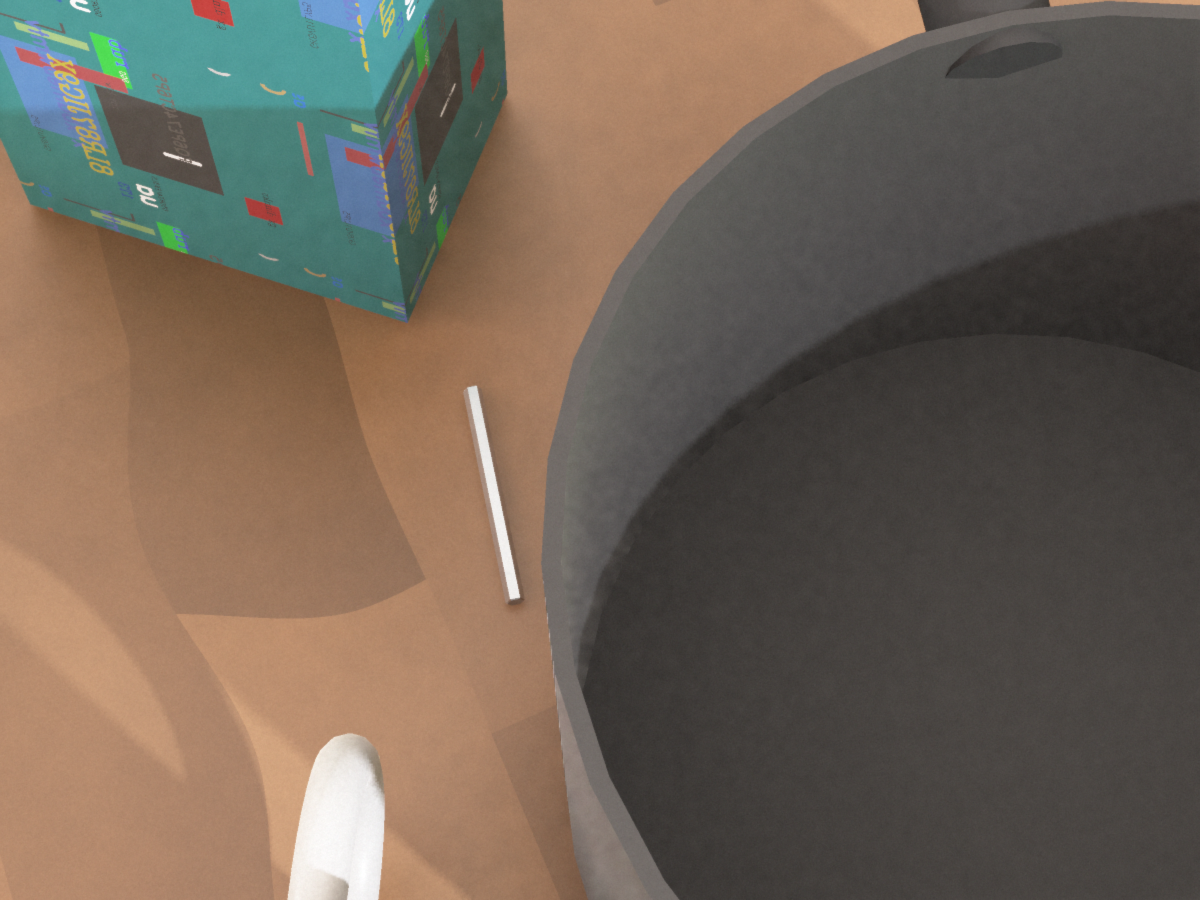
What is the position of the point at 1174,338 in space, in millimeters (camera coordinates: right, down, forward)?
(123, -24, 447)

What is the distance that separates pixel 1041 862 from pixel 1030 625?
0.049 m

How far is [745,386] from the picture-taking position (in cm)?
43.3

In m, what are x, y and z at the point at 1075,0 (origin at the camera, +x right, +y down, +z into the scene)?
(0.113, -0.107, 0.500)

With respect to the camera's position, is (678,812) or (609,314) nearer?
(609,314)

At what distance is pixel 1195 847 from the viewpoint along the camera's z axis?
410 mm

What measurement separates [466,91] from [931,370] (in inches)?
4.60

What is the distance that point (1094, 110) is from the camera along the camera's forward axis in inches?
15.05

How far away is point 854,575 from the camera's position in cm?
43.3

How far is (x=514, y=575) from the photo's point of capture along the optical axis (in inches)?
17.05

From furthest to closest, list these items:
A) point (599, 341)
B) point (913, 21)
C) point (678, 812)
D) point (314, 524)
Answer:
point (913, 21) → point (314, 524) → point (678, 812) → point (599, 341)

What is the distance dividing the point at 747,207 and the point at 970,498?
0.347ft

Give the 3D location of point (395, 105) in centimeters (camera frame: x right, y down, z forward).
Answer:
(-3.9, -6.5, 39.7)

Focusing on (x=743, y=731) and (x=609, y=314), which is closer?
(x=609, y=314)

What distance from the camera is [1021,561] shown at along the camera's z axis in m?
0.435

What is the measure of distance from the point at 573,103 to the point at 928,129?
12.8 centimetres

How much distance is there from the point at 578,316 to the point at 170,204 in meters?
0.091

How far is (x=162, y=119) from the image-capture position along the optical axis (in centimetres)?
41.5

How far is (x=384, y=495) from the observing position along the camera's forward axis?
1.457 feet

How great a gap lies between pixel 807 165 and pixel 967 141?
3.7 cm

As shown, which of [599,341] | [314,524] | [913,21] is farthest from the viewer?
[913,21]

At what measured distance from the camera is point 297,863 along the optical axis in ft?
1.130

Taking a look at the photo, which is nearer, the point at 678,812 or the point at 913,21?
the point at 678,812
